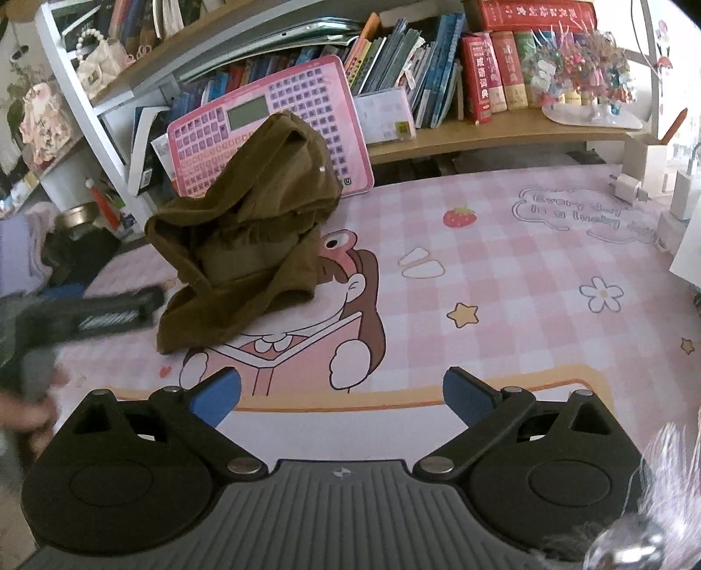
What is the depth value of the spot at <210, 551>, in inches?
Around 1.3 in.
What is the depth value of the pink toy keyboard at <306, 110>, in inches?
Around 16.2 in.
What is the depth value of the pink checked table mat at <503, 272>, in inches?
Around 10.3 in.
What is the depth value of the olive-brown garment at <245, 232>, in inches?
Around 12.1 in.
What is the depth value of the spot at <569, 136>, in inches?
Around 13.4 in.
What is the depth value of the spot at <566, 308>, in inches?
Around 8.3 in.
